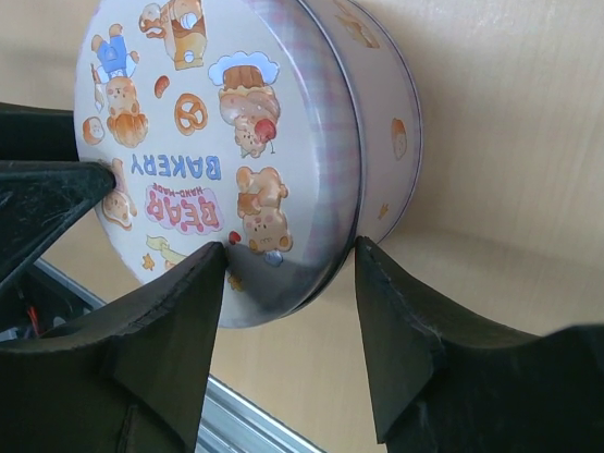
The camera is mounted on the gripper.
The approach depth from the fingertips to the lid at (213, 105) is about 3 cm.
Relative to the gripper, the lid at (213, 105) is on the left.
